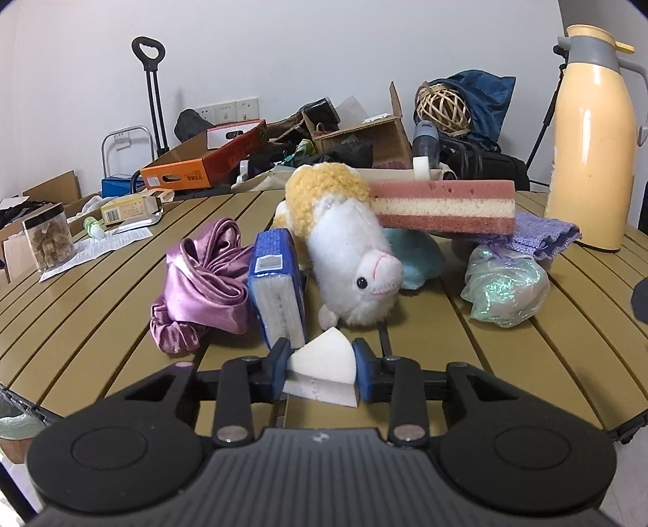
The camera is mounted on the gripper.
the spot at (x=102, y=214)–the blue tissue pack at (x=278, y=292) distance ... 55.9 cm.
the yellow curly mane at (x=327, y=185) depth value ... 19.4 cm.
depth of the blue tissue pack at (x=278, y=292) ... 16.6 cm.
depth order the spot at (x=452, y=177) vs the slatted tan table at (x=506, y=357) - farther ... The spot at (x=452, y=177).
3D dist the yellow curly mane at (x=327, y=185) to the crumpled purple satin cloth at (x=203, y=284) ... 10.1 cm.
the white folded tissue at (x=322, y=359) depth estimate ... 13.4 cm.
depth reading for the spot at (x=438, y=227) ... 18.3 cm.
